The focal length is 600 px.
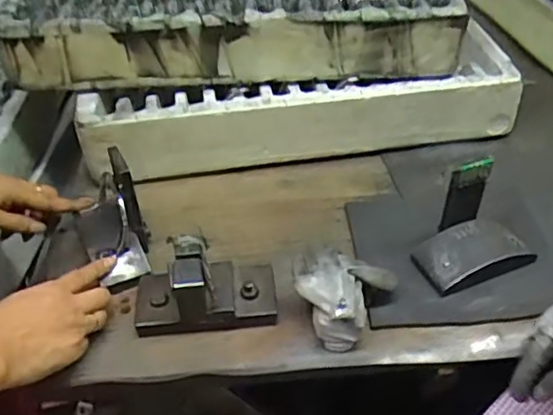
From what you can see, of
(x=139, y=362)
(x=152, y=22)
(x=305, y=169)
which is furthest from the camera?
(x=305, y=169)

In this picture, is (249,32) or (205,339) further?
(249,32)

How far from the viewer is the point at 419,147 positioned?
0.783 meters

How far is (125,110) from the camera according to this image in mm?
700

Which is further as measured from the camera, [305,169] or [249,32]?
[305,169]

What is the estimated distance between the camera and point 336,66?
72.8cm

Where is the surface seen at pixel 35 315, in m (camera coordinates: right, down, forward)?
(-0.198, 0.089, 0.511)

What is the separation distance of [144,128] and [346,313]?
1.084 ft

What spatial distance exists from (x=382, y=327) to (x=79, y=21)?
45.6 centimetres

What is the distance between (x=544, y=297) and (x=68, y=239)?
1.688 ft

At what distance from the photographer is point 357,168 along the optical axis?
769mm

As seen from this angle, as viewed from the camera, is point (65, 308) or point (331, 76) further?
point (331, 76)

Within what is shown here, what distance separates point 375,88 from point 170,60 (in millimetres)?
246

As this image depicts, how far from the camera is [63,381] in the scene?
0.539 metres

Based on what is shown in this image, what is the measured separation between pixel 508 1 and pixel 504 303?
647 mm

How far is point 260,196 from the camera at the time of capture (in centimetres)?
72.3

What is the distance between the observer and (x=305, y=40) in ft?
2.296

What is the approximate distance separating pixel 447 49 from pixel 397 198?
0.630 ft

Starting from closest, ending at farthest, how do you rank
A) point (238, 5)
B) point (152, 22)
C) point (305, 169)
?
point (152, 22) → point (305, 169) → point (238, 5)

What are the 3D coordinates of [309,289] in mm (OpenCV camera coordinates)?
(30, 74, 547)

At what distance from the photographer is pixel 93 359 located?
0.553 metres

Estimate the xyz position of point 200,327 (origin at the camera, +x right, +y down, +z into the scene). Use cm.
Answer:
(-7.1, 11.2, 57.1)

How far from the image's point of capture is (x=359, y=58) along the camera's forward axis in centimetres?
71.7
